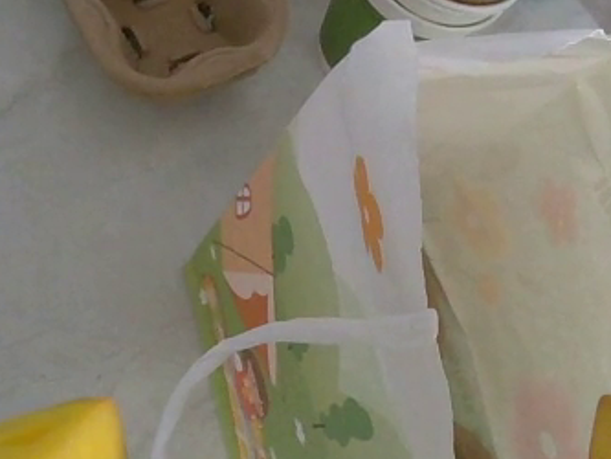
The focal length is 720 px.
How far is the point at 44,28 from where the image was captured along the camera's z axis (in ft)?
1.30

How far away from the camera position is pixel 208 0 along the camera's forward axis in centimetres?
40.6

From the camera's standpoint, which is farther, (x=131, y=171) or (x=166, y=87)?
(x=131, y=171)

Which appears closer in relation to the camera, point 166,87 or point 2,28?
point 166,87

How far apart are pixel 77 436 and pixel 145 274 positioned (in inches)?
11.86

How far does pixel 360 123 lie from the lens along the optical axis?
16.0 centimetres

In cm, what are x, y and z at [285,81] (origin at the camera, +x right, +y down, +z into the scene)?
(-1.2, -9.0, 43.2)

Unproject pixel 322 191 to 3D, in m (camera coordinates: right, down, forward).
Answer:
(0.005, -0.010, 0.189)

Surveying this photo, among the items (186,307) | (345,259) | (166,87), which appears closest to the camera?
(345,259)

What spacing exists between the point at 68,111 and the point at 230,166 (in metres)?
0.09

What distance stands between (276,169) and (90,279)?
0.603 feet

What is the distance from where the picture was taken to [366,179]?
161 millimetres

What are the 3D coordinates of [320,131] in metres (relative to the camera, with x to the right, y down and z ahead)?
(0.004, -0.025, 0.184)

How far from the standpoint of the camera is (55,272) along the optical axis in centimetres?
36.8

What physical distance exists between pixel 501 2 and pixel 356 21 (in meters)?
0.08

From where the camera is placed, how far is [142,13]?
40.2 cm

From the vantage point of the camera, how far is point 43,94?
1.274 ft

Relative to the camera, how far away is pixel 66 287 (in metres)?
0.37

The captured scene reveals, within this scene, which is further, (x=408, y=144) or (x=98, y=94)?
(x=98, y=94)

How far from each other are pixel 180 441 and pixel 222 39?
0.22 m

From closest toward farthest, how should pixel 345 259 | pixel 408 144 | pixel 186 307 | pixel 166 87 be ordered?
pixel 408 144
pixel 345 259
pixel 166 87
pixel 186 307

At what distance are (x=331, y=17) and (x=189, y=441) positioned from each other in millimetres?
240

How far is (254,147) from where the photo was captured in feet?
1.36
